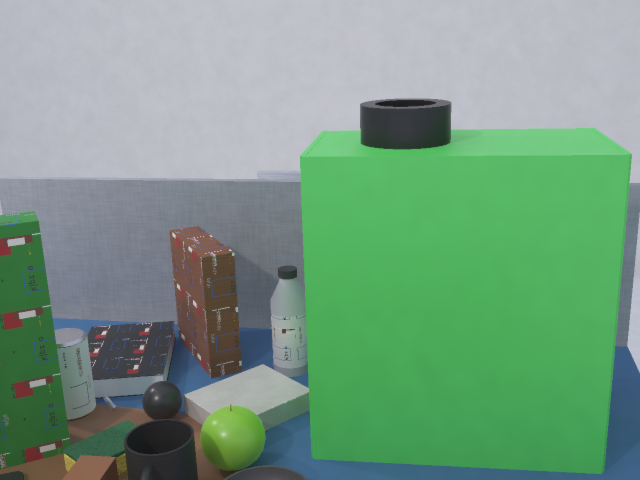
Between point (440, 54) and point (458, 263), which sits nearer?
point (458, 263)

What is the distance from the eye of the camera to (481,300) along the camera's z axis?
88.7 centimetres

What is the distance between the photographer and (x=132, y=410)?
1.118 meters

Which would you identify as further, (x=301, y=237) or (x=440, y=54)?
(x=440, y=54)

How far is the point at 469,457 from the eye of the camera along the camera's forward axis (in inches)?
37.35

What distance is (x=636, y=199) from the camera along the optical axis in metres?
1.257

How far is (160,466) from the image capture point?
0.851m

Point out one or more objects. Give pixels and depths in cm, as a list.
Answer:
- book [130, 357]: 121.9 cm

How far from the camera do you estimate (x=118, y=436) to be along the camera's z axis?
98.7 cm

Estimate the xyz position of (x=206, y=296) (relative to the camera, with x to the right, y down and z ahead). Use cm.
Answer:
(-17.7, 8.8, 117.1)

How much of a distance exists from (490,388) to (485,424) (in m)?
0.050

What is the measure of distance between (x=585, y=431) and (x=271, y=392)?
0.433 meters

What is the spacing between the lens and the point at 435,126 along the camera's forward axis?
89.4 centimetres

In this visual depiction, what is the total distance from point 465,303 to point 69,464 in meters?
0.539

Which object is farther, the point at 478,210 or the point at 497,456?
the point at 497,456

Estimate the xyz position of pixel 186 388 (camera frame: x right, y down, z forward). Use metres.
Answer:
(-0.210, 0.233, 1.180)

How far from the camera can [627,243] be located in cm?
128.1

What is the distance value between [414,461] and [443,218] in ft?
1.061
